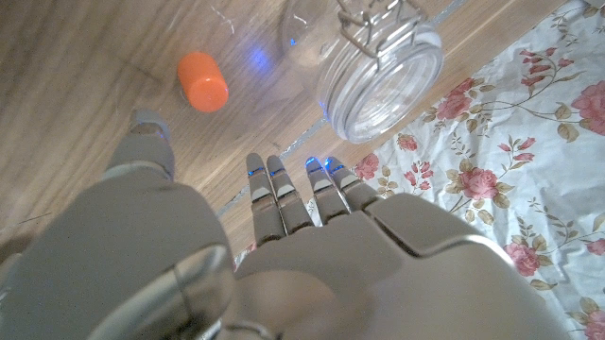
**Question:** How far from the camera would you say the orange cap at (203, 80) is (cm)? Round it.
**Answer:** About 13 cm.

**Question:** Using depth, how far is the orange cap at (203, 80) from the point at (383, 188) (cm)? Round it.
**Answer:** About 43 cm.

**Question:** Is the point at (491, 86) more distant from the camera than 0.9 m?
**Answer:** No.

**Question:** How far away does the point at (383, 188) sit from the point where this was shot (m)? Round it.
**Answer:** About 0.47 m.

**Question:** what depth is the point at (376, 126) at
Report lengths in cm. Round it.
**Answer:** About 15 cm.

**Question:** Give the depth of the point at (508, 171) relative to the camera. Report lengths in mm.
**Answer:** About 369 mm.

